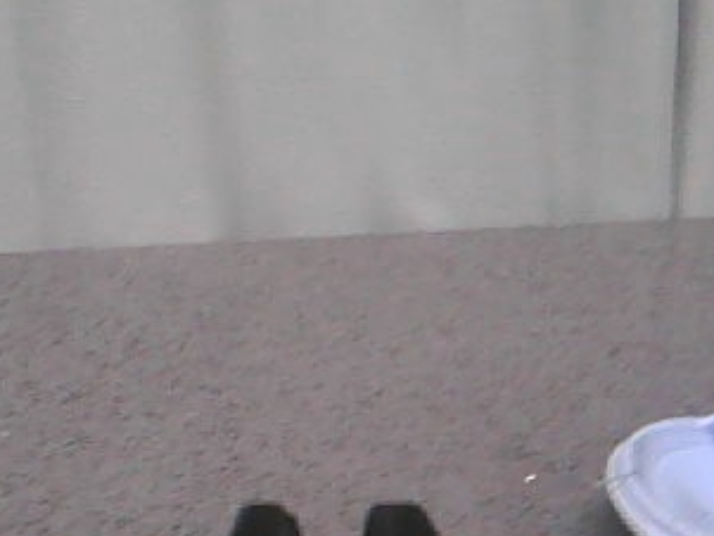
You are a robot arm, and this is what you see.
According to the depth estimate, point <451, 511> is 16.2 in from the camera.
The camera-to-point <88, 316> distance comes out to 21.7 in.
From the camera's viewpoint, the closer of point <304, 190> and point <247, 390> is point <247, 390>.
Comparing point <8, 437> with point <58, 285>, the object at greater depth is point <58, 285>.
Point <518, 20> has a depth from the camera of 24.5 in.
